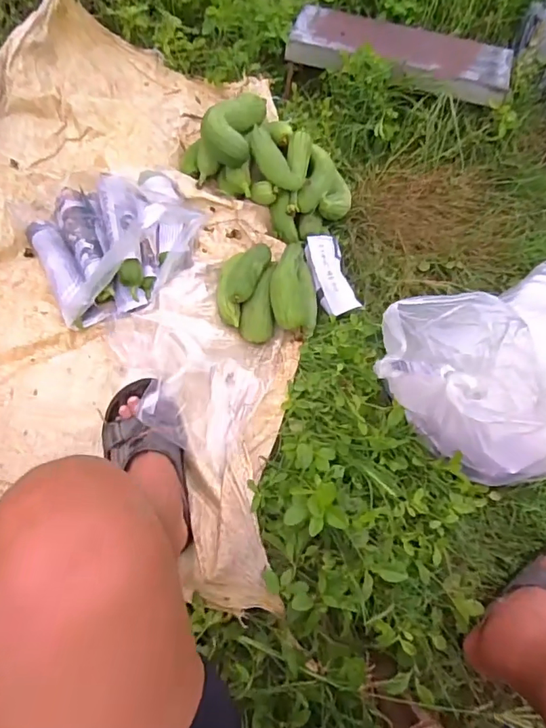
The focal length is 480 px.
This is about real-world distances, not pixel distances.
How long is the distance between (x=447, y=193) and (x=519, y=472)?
659mm

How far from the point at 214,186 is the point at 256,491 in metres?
0.65

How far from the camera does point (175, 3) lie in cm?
123.1

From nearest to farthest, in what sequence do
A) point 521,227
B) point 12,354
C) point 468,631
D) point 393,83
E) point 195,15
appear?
point 468,631
point 12,354
point 521,227
point 393,83
point 195,15

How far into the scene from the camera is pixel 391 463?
30.23 inches

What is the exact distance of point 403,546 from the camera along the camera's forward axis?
2.261 ft

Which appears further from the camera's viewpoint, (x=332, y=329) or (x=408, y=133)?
(x=408, y=133)

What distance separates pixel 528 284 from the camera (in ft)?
2.92

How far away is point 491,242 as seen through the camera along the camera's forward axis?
98.3cm

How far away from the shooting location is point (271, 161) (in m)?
0.94

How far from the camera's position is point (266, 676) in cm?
64.2

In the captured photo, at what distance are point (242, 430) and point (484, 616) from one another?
1.455ft

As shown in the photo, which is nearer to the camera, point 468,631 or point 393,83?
point 468,631

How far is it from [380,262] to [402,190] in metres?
0.28

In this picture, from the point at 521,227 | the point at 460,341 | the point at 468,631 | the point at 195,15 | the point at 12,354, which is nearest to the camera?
the point at 460,341

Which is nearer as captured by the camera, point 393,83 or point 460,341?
point 460,341

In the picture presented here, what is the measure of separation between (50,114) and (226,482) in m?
0.89

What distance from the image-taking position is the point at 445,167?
111.6 cm

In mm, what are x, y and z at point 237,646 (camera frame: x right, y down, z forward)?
(-50, 398, 673)

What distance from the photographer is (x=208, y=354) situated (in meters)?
0.82

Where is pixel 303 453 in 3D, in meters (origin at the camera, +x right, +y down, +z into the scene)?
(0.046, 0.137, 0.736)

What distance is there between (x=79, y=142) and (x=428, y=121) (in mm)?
778

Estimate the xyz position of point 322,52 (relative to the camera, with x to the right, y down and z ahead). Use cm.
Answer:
(10.9, -69.3, 106.4)
